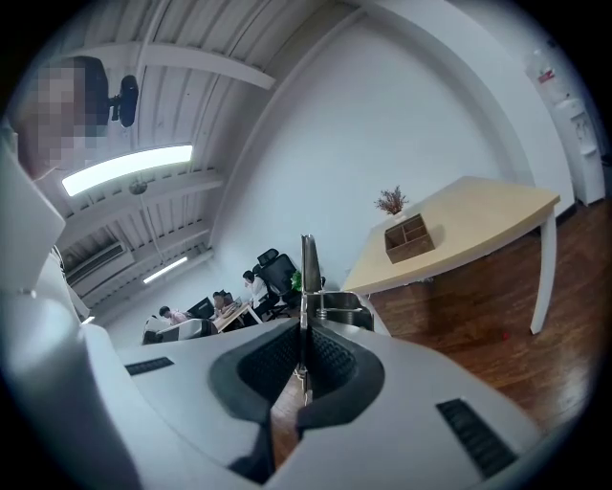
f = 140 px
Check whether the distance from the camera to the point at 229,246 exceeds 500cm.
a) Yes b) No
b) No
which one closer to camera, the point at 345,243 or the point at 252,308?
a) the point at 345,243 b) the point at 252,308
a) the point at 345,243
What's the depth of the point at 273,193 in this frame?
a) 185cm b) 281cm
a) 185cm
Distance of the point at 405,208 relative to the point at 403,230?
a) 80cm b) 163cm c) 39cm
a) 80cm
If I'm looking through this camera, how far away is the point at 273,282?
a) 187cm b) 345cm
a) 187cm
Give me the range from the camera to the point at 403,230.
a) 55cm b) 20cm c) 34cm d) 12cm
a) 55cm
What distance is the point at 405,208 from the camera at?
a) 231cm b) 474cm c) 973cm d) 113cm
d) 113cm
